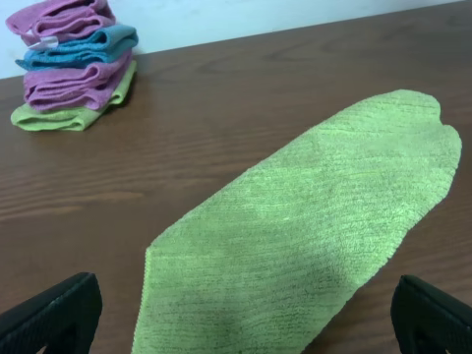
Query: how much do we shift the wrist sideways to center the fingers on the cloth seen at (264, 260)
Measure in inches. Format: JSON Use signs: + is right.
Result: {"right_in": 0.7}
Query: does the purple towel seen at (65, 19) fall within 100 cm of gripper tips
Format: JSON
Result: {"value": true}
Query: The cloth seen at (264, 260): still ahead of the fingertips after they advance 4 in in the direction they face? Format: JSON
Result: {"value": true}
